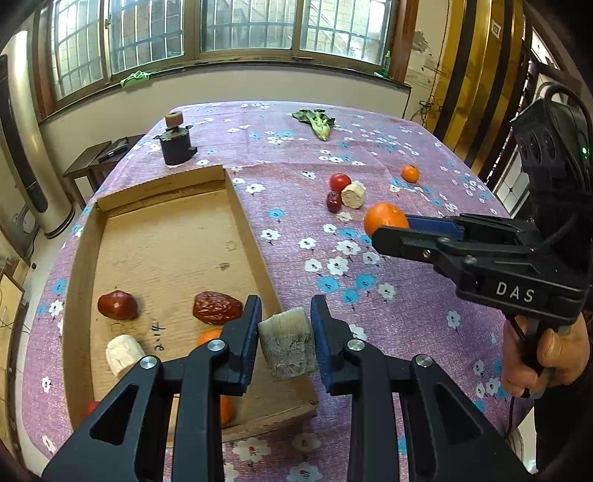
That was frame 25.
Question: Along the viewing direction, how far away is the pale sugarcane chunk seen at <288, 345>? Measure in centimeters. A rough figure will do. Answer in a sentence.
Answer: The pale sugarcane chunk seen at <288, 345> has a depth from the camera of 9 centimetres.

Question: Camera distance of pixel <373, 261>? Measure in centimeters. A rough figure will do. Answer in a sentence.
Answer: In this image, the depth of pixel <373, 261> is roughly 23 centimetres.

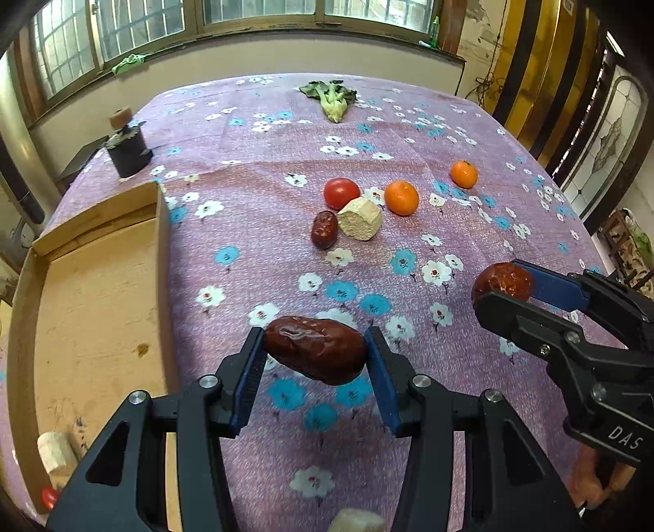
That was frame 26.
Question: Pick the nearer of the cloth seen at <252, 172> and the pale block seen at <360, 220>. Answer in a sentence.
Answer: The cloth seen at <252, 172> and the pale block seen at <360, 220> differ in depth, and the closer of them is the pale block.

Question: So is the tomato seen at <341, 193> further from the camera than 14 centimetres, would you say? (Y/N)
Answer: Y

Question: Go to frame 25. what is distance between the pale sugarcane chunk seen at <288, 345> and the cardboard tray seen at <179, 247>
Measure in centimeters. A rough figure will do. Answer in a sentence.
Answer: Measured in 3D, the distance from the pale sugarcane chunk seen at <288, 345> to the cardboard tray seen at <179, 247> is 17 centimetres.

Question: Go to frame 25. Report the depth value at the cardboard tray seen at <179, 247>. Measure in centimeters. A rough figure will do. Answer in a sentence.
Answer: From the lens, the cardboard tray seen at <179, 247> is about 22 centimetres away.

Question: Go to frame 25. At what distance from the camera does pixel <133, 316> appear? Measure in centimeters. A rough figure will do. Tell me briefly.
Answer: The depth of pixel <133, 316> is 16 centimetres.

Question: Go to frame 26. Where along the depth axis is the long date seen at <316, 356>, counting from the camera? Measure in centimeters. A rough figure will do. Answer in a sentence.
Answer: Seen from the camera, the long date seen at <316, 356> lies at a depth of 9 centimetres.

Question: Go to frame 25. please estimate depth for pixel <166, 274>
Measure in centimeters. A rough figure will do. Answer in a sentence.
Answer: The estimated depth of pixel <166, 274> from the camera is 20 centimetres.

